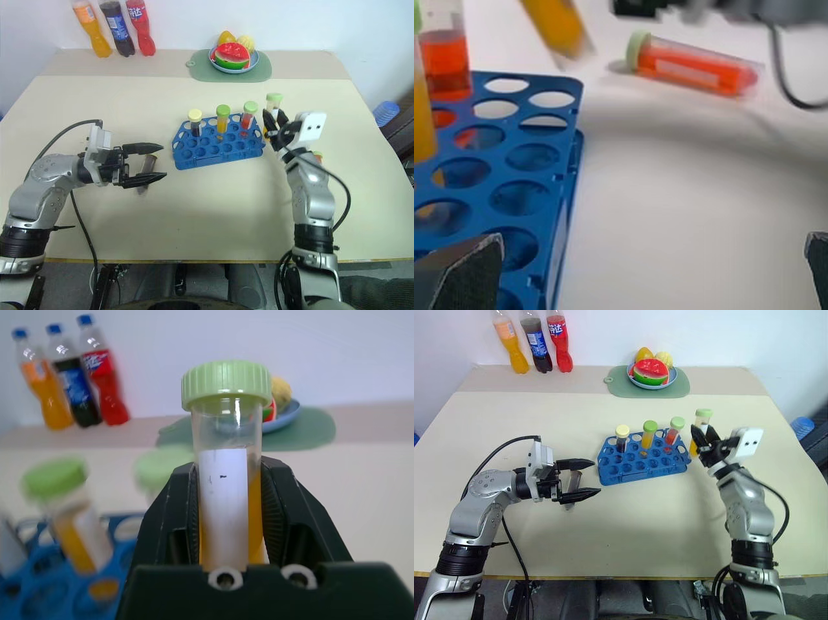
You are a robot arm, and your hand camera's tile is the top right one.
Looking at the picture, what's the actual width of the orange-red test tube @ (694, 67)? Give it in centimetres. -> 3.3 cm
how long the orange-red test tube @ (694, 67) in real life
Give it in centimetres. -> 11.0 cm
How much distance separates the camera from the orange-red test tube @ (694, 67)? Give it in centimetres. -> 42.8 cm
